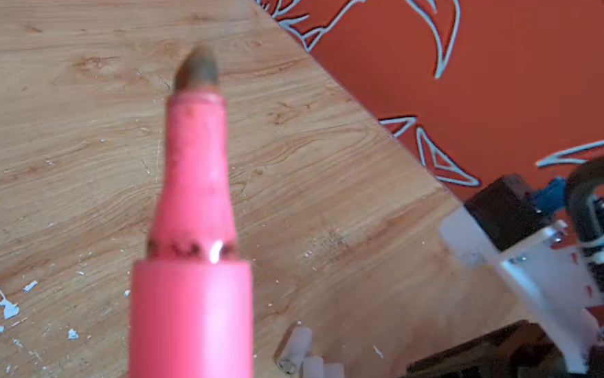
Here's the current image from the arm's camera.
[request] Any idea how far the spot at pixel [348, 130] is from the spot at pixel [303, 316], in mm?
[reply] 297 mm
[request] Any idea how far the spot at pixel [415, 336] is from the spot at pixel [275, 376], in mm?
[reply] 160 mm
[request] Any idea how far the spot at pixel [577, 124] is from the spot at pixel [65, 97], in mm?
[reply] 595 mm
